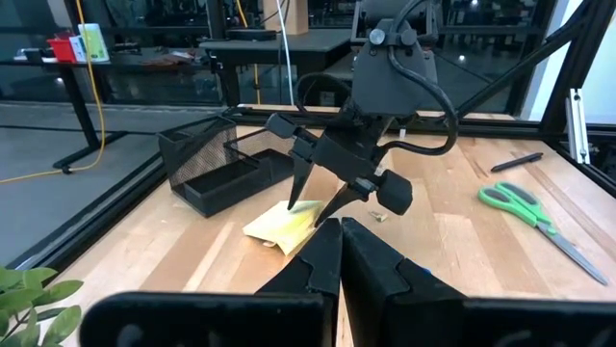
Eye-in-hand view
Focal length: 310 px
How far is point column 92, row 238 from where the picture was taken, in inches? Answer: 15.2 in or so.
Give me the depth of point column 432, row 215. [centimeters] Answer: 43.5 cm, roughly.
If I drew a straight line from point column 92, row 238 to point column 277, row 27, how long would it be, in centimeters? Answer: I'd say 101.6 cm.
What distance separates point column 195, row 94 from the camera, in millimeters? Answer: Roughly 3456 mm.
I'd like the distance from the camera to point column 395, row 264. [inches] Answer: That's 2.8 in.
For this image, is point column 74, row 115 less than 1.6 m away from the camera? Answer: No.
